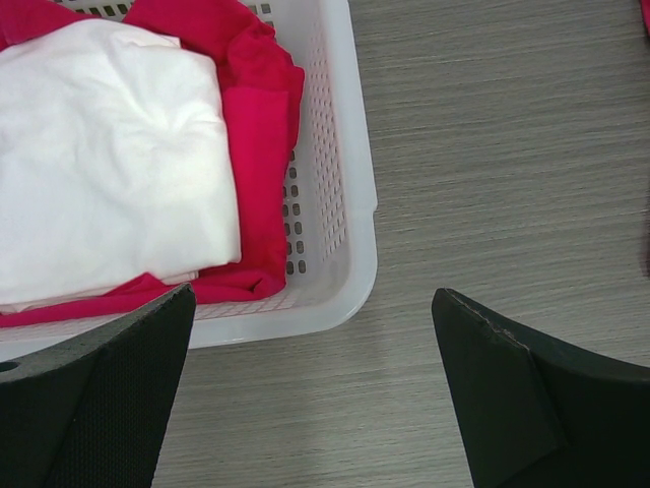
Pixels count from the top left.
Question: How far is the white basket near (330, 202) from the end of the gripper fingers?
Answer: My estimate: 12.0 cm.

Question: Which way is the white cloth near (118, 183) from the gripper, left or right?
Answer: The white cloth near (118, 183)? left.

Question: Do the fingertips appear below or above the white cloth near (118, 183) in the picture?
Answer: In the picture, the fingertips are below the white cloth near (118, 183).

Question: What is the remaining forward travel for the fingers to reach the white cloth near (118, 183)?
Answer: About 12.6 cm.

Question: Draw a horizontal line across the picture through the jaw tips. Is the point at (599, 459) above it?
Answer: No.

